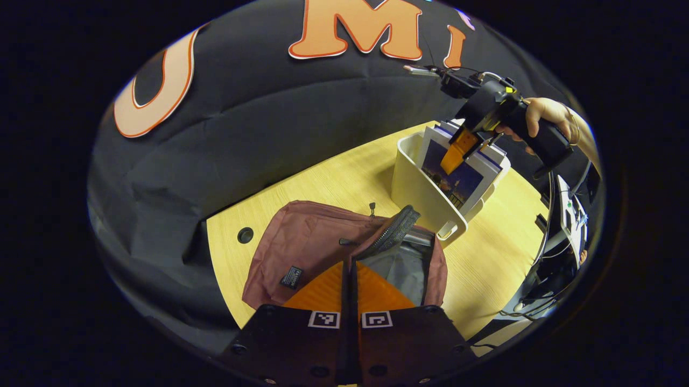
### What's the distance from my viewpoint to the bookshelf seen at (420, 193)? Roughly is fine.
14 in

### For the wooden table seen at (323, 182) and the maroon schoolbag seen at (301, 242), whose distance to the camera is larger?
The wooden table

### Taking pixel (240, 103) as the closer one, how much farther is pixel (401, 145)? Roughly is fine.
4 in

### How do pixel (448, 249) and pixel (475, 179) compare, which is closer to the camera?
Pixel (475, 179)

